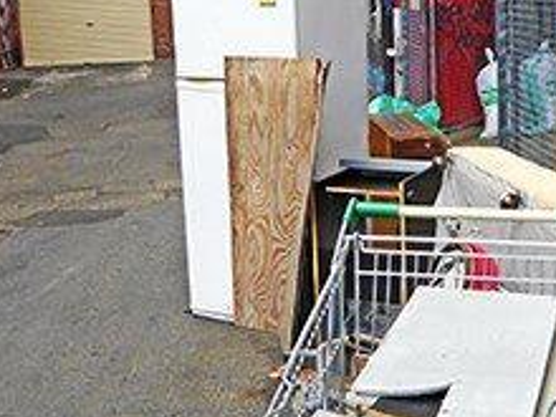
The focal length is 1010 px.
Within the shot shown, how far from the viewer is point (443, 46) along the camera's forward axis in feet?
27.8

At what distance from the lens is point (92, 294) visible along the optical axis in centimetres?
571

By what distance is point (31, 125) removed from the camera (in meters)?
12.4

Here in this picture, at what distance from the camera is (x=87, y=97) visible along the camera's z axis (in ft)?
49.2

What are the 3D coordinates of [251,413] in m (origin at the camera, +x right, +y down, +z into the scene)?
(-0.09, 0.80, 4.03)

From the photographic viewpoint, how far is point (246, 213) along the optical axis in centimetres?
480

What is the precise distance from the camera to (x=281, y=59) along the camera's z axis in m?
4.58

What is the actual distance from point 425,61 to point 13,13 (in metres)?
13.7

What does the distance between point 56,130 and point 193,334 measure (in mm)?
7457

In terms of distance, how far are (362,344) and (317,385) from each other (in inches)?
11.7

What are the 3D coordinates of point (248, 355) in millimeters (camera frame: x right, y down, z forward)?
(-120, 656, 4625)

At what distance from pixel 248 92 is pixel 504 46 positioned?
138 cm

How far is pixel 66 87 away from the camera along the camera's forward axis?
16.5 metres

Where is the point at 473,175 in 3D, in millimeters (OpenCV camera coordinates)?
(650, -108, 3291)

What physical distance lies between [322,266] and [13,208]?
4.02 m

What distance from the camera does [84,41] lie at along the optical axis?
21.0m

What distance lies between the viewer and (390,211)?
2358mm
